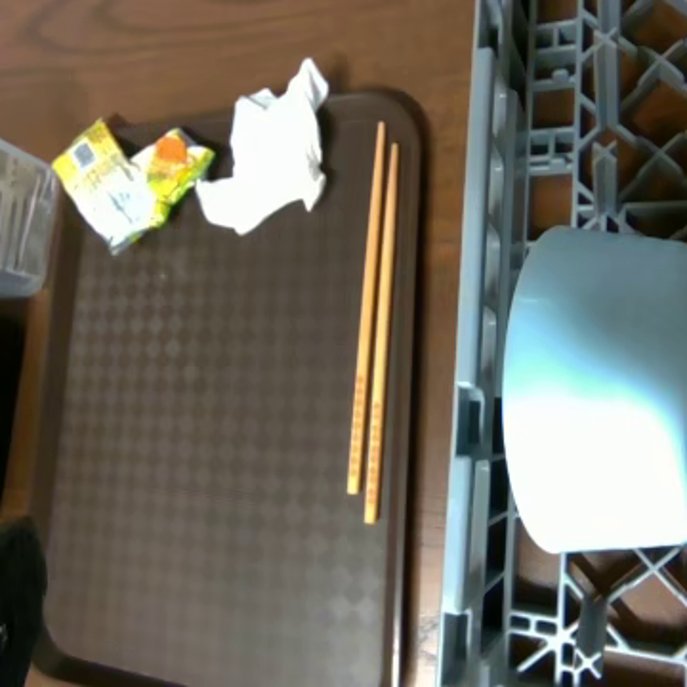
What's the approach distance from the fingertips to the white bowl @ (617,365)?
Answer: 8.3 cm
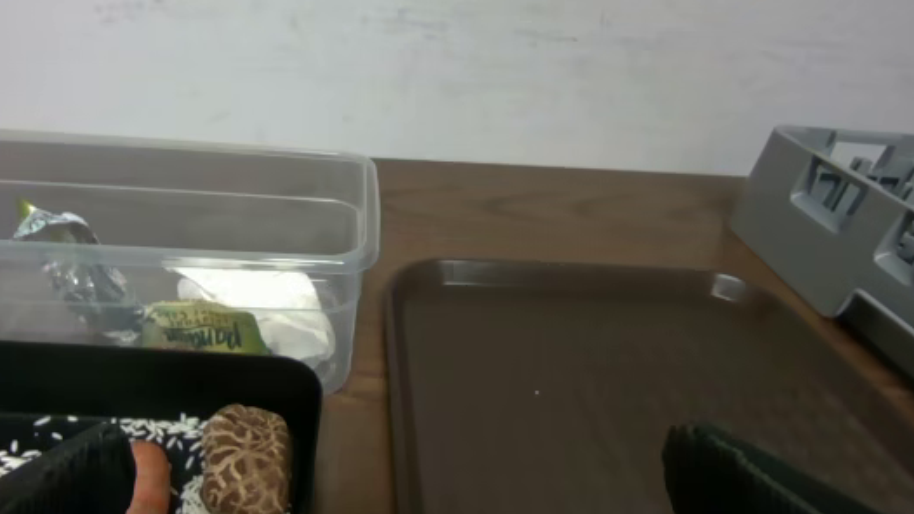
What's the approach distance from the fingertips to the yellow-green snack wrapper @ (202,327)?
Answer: 16.2 cm
